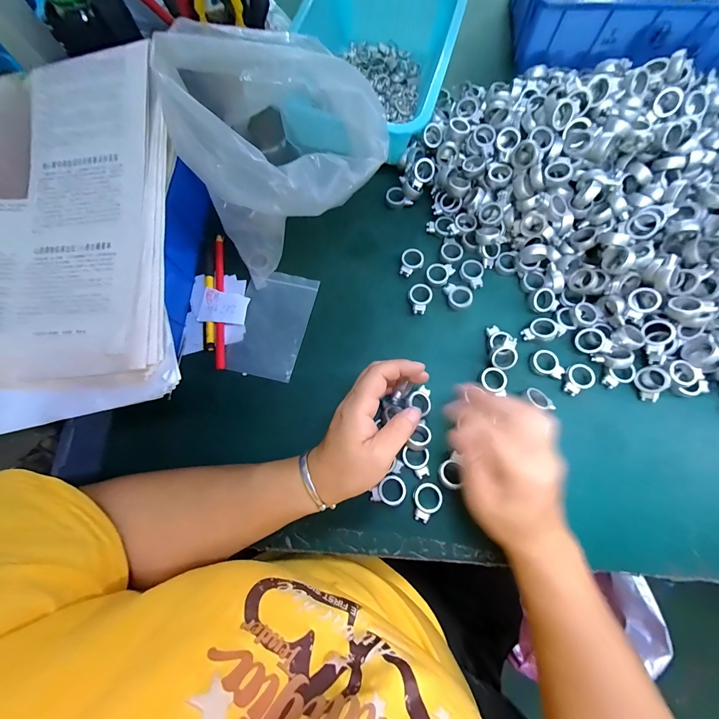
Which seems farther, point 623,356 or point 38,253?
point 623,356

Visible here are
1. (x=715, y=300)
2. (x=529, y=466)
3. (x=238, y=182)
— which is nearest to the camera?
(x=529, y=466)

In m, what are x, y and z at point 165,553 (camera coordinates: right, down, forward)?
(-0.142, 0.142, 0.229)

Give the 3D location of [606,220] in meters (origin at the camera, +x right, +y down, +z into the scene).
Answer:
(0.259, -0.146, 0.327)

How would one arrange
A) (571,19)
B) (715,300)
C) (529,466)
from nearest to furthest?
(529,466), (715,300), (571,19)

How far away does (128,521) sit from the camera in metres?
0.239

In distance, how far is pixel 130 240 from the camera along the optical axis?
0.255 m

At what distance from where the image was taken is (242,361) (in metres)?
0.343

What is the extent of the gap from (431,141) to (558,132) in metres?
0.137

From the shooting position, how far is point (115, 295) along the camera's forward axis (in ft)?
0.815

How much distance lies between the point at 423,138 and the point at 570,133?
0.514 feet

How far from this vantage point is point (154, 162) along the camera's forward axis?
0.259 m

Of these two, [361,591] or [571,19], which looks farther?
[571,19]

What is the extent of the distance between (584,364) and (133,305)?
42.1cm

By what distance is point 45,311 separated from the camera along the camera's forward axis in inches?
10.37

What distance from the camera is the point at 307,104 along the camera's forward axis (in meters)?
0.289

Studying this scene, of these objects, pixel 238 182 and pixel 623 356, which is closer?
pixel 238 182

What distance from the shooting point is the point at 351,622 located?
0.734ft

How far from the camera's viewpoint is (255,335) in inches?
13.80

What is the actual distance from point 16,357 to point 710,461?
0.644 metres

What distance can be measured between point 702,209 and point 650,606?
53.0 centimetres

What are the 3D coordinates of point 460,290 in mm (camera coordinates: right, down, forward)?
(112, -77, 347)

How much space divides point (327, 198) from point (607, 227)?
0.972 feet
